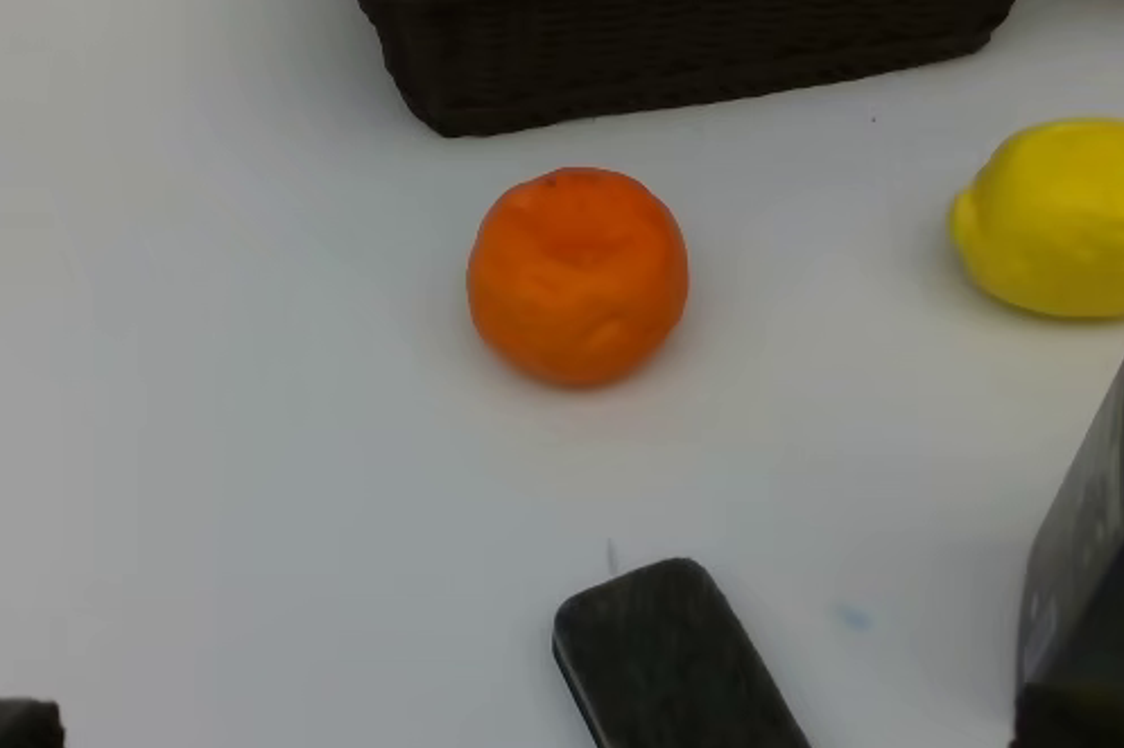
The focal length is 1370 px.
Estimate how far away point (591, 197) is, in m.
0.468
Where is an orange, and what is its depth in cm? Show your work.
Location: (577, 279)
Opposite edges: (467, 279), (688, 279)
Span in pixels = 688 - 467 = 221 px
Real span ≈ 7.7 cm
Depth = focal length * real span / span in pixels = 1370 * 7.7 / 221 = 47.7 cm
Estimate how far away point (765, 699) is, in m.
0.408
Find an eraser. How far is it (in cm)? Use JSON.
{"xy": [711, 744], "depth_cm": 39.9}
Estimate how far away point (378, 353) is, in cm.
51.1
